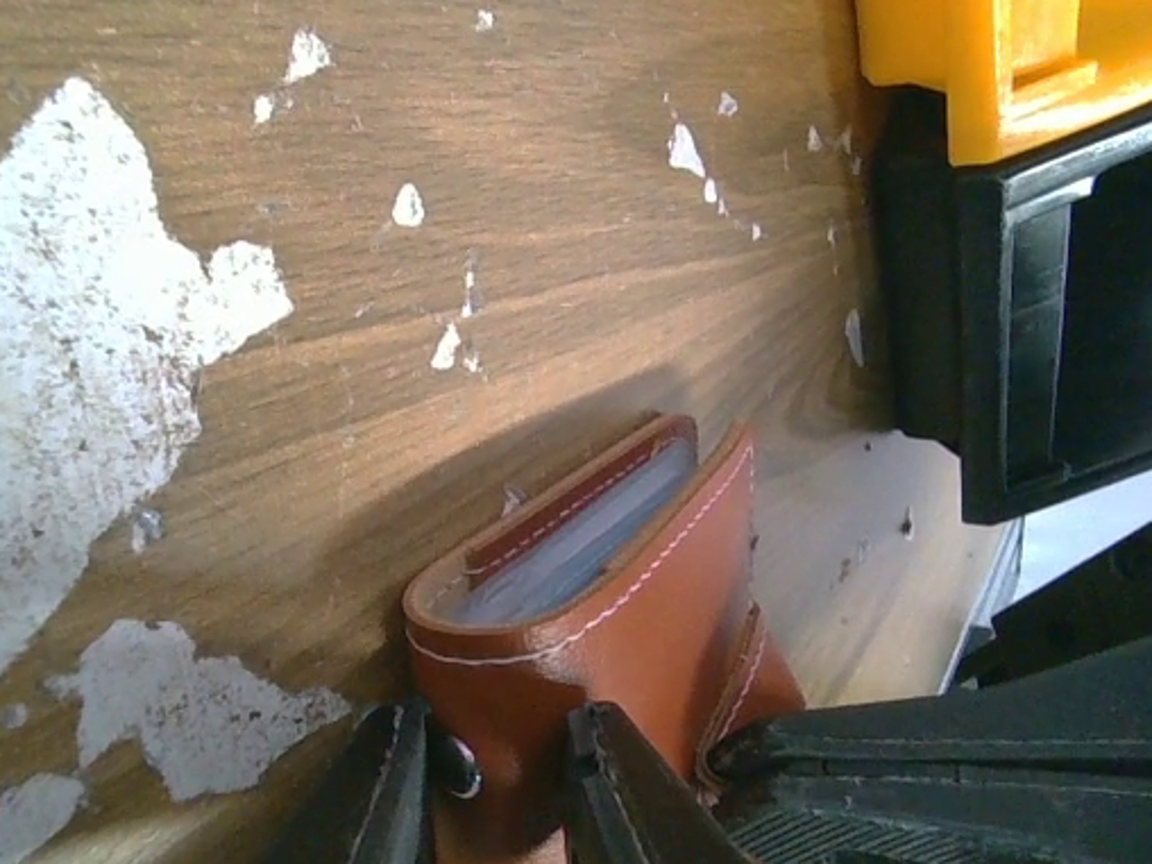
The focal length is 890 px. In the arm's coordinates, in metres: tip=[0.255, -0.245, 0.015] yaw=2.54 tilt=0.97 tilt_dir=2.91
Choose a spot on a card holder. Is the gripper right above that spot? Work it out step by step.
Card holder: pixel (661, 636)
Where the gripper would land: (491, 759)
Offset right in the picture ≈ 0.025 m
Offset up in the picture ≈ 0.008 m
Picture right, in the arm's axes = (cos(yaw), sin(yaw)) = (cos(2.54), sin(2.54)) = (-0.824, 0.566)
Picture up, in the arm's axes = (-sin(yaw), cos(yaw)) = (-0.566, -0.824)
Move = offset right * picture right + offset up * picture up = 0.025 * (-0.824, 0.566) + 0.008 * (-0.566, -0.824) = (-0.025, 0.008) m
Goal = tip + move = (0.255, -0.245) + (-0.025, 0.008) = (0.230, -0.237) m
Distance to move = sqrt((-0.025)^2 + 0.008^2) = 0.026 m
Lined up (within 0.02 m)? 0.026 >= 0.02, so no
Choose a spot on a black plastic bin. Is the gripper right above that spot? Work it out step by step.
Black plastic bin: pixel (1044, 273)
Where the gripper would land: (491, 759)
Offset right in the picture ≈ 0.180 m
Offset up in the picture ≈ 0.054 m
Picture right, in the arm's axes = (cos(yaw), sin(yaw)) = (cos(2.54), sin(2.54)) = (-0.824, 0.566)
Picture up, in the arm's axes = (-sin(yaw), cos(yaw)) = (-0.566, -0.824)
Move = offset right * picture right + offset up * picture up = 0.180 * (-0.824, 0.566) + 0.054 * (-0.566, -0.824) = (-0.179, 0.057) m
Goal = tip + move = (0.255, -0.245) + (-0.179, 0.057) = (0.076, -0.188) m
Distance to move = sqrt((-0.179)^2 + 0.057^2) = 0.188 m
Lined up (within 0.02 m)? 0.188 >= 0.02, so no
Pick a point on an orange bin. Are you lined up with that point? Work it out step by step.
Orange bin: pixel (1044, 5)
Where the gripper would land: (491, 759)
Offset right in the picture ≈ 0.140 m
Offset up in the picture ≈ 0.105 m
Picture right, in the arm's axes = (cos(yaw), sin(yaw)) = (cos(2.54), sin(2.54)) = (-0.824, 0.566)
Picture up, in the arm's axes = (-sin(yaw), cos(yaw)) = (-0.566, -0.824)
Move = offset right * picture right + offset up * picture up = 0.140 * (-0.824, 0.566) + 0.105 * (-0.566, -0.824) = (-0.175, -0.007) m
Goal = tip + move = (0.255, -0.245) + (-0.175, -0.007) = (0.080, -0.252) m
Distance to move = sqrt((-0.175)^2 + (-0.007)^2) = 0.175 m
Lined up (within 0.02 m)? 0.175 >= 0.02, so no
